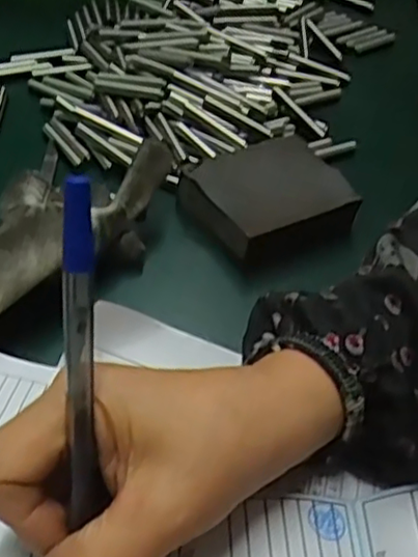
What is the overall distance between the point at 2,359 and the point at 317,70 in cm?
33.9

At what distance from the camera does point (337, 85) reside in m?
0.51

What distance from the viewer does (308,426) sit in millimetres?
223

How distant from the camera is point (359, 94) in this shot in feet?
1.67

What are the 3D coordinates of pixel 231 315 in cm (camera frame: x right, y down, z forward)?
(1.1, 1.9, 33.5)

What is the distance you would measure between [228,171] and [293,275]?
69 mm

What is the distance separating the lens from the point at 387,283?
0.853 ft

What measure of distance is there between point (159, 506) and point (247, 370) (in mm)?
62

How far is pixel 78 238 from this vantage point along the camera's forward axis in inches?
6.66

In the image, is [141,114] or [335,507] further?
[141,114]

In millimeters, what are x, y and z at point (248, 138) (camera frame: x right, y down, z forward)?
(24, -86, 427)

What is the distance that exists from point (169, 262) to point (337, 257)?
0.09 m

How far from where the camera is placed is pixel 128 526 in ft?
0.60

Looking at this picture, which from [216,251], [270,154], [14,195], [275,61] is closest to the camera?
[14,195]

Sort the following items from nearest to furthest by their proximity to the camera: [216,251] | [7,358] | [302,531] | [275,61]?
[302,531] < [7,358] < [216,251] < [275,61]

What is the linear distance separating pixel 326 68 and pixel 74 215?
0.39m

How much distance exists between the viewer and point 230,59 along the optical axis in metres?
0.47

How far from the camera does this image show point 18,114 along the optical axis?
1.468ft

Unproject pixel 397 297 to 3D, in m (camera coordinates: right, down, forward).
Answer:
(0.071, 0.008, 0.256)

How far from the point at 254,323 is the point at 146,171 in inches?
4.34

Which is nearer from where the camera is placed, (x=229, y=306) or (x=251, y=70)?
(x=229, y=306)

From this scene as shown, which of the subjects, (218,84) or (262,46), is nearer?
(218,84)

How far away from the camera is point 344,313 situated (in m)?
0.25
